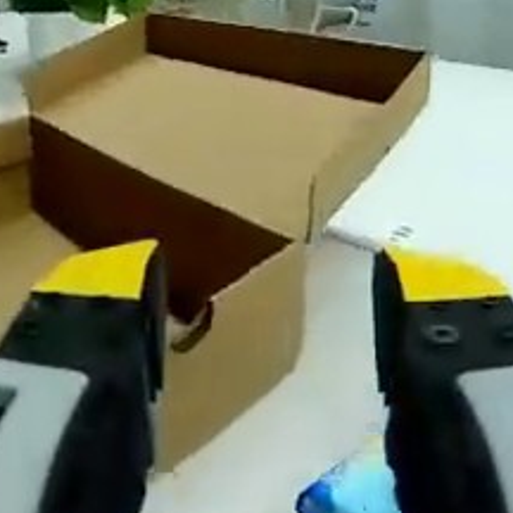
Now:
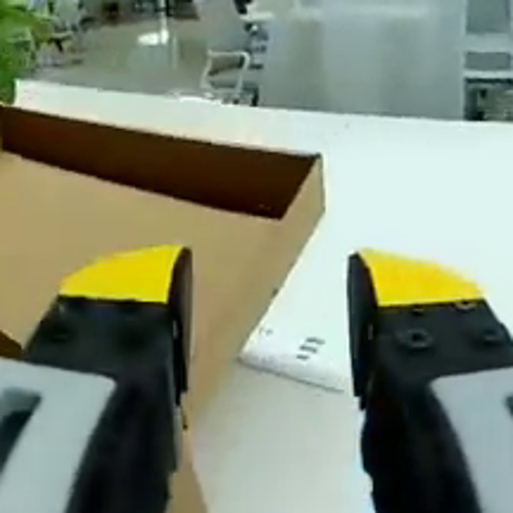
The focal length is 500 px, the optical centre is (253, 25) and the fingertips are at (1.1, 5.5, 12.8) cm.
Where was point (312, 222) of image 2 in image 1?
[414, 110]
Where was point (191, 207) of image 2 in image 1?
[309, 93]
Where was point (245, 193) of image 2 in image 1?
[357, 82]
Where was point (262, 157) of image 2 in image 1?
[378, 52]
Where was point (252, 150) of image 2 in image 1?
[371, 46]
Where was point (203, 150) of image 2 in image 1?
[328, 46]
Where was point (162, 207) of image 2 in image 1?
[285, 94]
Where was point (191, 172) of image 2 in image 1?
[313, 65]
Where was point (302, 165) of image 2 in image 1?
[411, 58]
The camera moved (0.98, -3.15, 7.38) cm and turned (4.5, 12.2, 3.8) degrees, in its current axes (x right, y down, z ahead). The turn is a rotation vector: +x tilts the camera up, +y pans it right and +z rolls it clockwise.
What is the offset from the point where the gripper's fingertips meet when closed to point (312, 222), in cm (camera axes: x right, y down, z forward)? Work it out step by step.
In image 1: (414, 110)
Lens distortion: too large to triangulate
Depth ≈ 23.9 cm
Right of the camera ≈ 3.0 cm
Down from the camera ≈ 10.0 cm
From the fingertips = (right, down, depth) - fingertips = (3.0, 10.0, 23.9) - (1.1, 5.5, 12.8) = (1.9, 4.5, 11.1) cm
Between the fingers? no
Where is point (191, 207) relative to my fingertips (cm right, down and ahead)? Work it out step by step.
In image 1: (309, 93)
Lens distortion: too large to triangulate
Depth ≈ 28.7 cm
Right of the camera ≈ -3.8 cm
Down from the camera ≈ 11.1 cm
From the fingertips = (right, down, depth) - fingertips = (-3.8, 11.1, 28.7) - (1.1, 5.5, 12.8) = (-4.9, 5.6, 15.9) cm
Between the fingers? no
